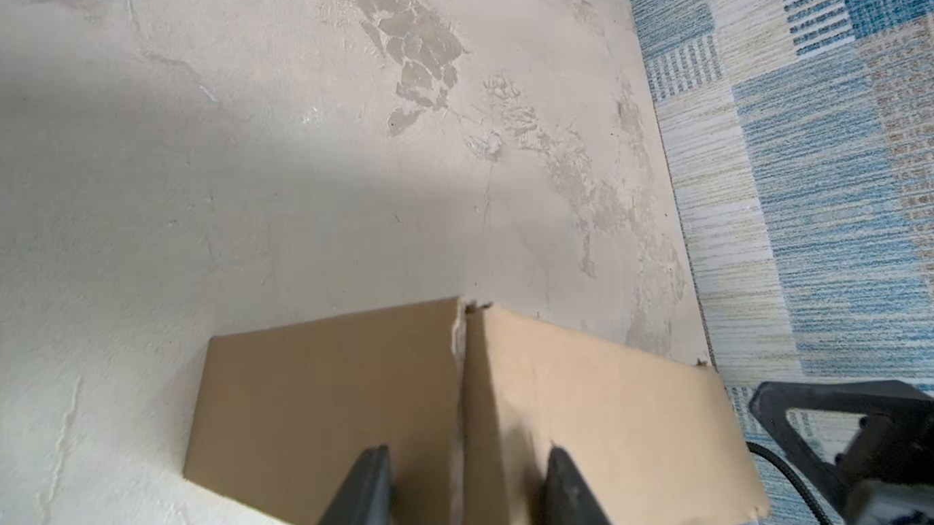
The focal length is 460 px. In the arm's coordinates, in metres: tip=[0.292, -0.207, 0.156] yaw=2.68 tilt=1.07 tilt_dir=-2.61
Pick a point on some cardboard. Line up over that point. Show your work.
Cardboard: at (317, 384)
Spot straight below the gripper: (459, 477)
Offset right in the image ≈ -0.007 m
Offset up in the image ≈ 0.018 m
Image right, in the arm's axes = (cos(yaw), sin(yaw)) = (cos(2.68), sin(2.68)) = (-0.895, 0.445)
Image up, in the arm's axes = (-sin(yaw), cos(yaw)) = (-0.445, -0.895)
Move = offset right × image right + offset up × image up = -0.007 × (-0.895, 0.445) + 0.018 × (-0.445, -0.895) = (-0.002, -0.019) m
Goal = tip + move = (0.292, -0.207) + (-0.002, -0.019) = (0.290, -0.226) m
Length of the move = √((-0.002)² + (-0.019)²) = 0.019 m
Lined up before the move (within 0.02 m)? 0.019 < 0.02, so yes
